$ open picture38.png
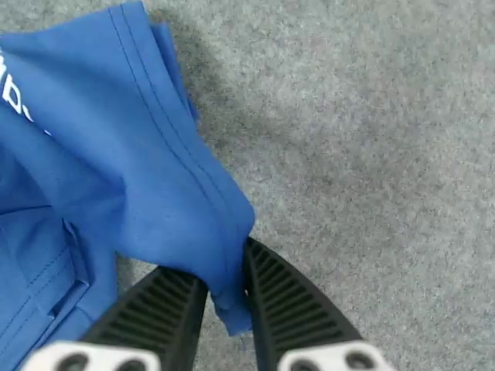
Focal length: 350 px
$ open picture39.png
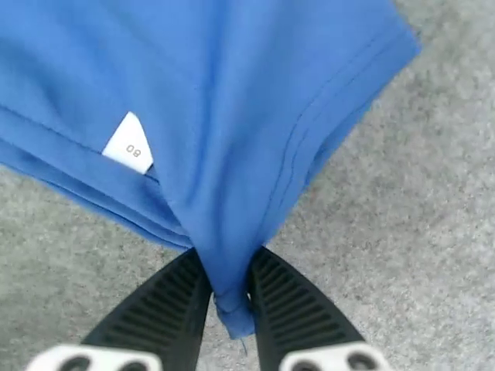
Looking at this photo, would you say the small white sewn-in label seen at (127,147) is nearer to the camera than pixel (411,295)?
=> yes
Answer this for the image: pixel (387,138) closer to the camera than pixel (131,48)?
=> no
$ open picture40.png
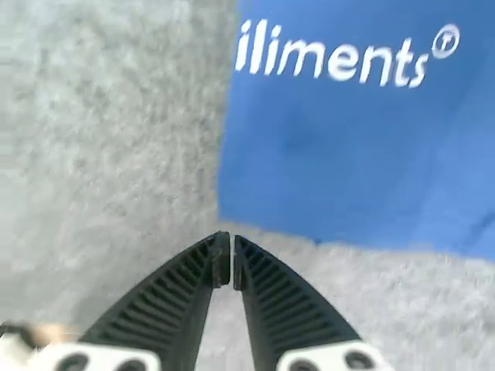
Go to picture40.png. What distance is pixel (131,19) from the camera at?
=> around 160mm
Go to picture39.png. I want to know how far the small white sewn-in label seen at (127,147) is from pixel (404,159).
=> around 133mm
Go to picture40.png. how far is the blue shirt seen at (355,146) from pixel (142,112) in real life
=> around 106mm
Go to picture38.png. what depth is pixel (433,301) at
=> around 296mm
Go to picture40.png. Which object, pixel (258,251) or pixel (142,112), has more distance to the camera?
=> pixel (142,112)
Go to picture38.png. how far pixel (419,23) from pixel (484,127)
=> around 102mm
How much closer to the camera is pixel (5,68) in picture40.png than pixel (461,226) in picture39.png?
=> 31mm
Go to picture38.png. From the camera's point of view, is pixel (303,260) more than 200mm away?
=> yes
